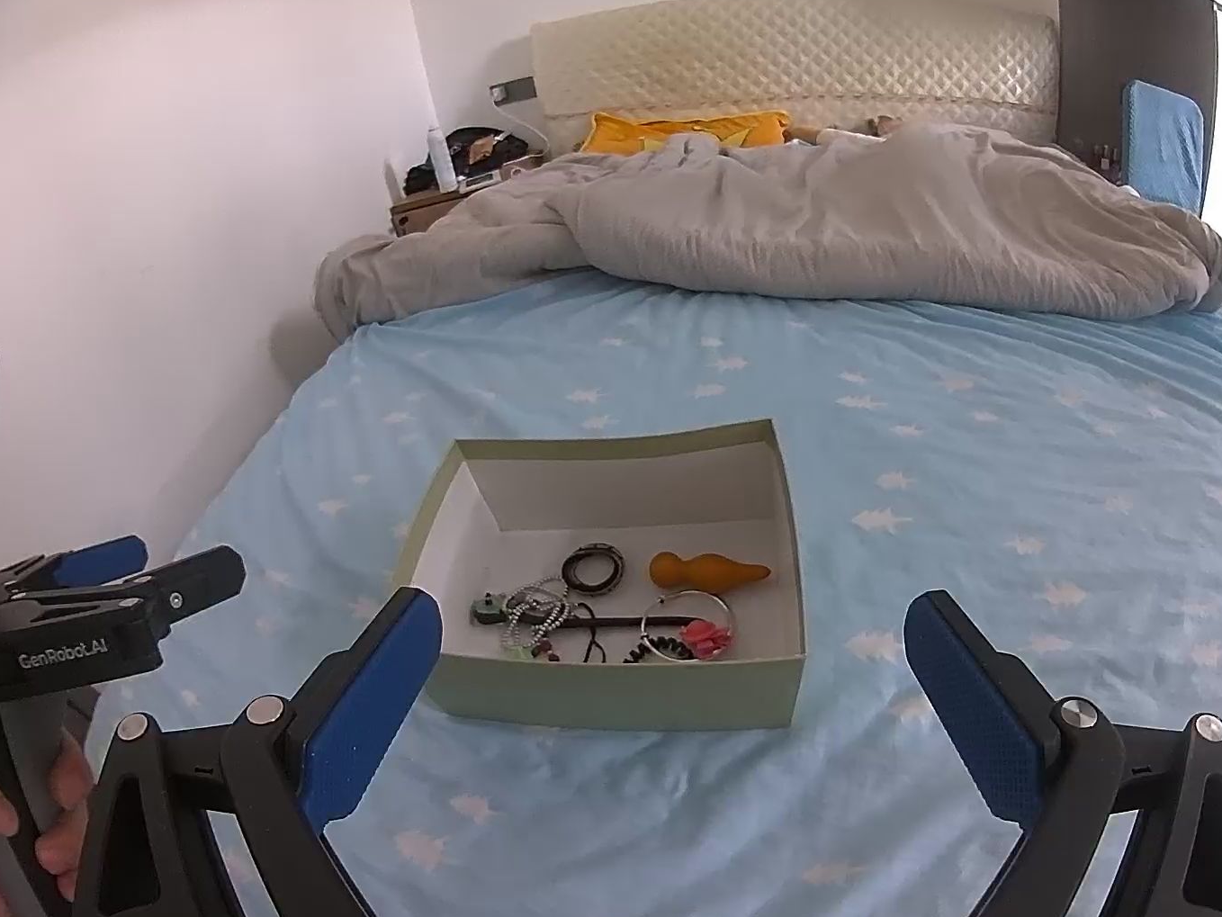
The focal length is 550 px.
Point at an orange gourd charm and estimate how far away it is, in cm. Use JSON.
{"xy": [714, 573], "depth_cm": 38.5}
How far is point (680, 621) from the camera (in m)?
0.374
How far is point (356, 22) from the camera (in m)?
1.177
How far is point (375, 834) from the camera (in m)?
0.256
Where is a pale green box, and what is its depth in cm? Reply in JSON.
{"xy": [504, 513], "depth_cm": 44.5}
